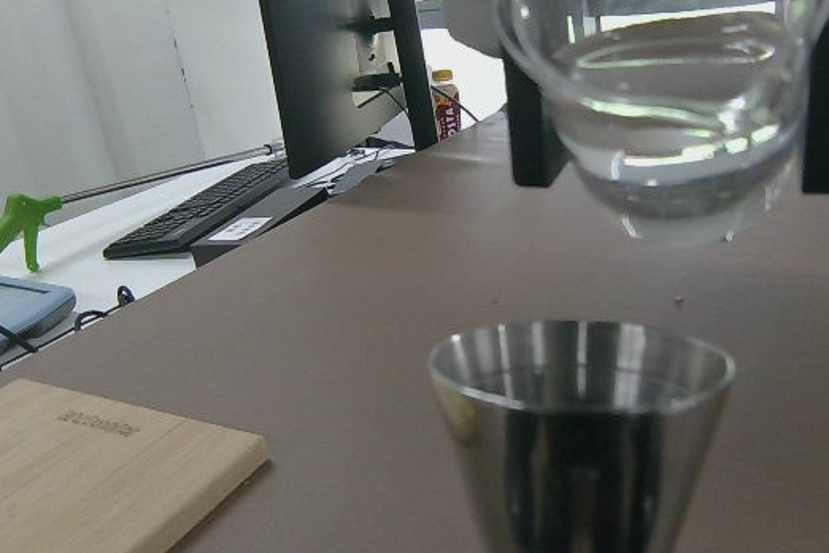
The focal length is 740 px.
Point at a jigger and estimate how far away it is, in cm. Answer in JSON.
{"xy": [580, 420], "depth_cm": 9.6}
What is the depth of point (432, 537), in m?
0.374
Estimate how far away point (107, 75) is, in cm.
230.9
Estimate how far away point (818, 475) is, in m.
0.386
